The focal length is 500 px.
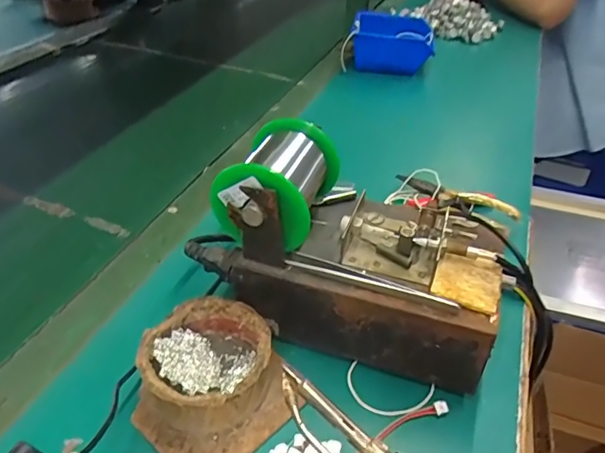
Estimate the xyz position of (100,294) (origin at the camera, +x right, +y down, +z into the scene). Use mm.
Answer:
(-168, 57, 416)

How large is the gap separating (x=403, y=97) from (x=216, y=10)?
658mm

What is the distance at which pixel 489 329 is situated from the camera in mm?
307

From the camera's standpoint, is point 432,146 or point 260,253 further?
point 432,146

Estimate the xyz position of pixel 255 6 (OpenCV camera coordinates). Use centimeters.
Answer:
(-12.3, -57.6, 131.0)

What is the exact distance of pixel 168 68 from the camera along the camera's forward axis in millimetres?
925

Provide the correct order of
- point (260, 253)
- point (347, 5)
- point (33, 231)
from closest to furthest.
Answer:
point (260, 253) < point (33, 231) < point (347, 5)

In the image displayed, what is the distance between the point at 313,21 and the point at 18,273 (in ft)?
2.272

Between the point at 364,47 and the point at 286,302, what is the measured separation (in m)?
0.562

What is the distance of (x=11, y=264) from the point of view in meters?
0.442

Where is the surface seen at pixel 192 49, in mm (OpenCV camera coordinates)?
(-286, -461, 1304)

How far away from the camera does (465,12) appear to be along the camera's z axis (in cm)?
102.0

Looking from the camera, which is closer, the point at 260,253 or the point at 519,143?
the point at 260,253

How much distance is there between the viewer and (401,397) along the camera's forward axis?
35.8 centimetres

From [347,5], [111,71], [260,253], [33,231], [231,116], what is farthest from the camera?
[111,71]

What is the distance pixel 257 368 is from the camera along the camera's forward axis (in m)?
0.313

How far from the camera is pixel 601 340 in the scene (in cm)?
89.1

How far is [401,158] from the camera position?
1.021m

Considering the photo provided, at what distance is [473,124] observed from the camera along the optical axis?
94.4 cm

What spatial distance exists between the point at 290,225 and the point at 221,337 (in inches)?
4.31

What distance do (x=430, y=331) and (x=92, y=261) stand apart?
12.05 inches

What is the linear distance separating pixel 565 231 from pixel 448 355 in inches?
39.67

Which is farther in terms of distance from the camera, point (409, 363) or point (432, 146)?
point (432, 146)
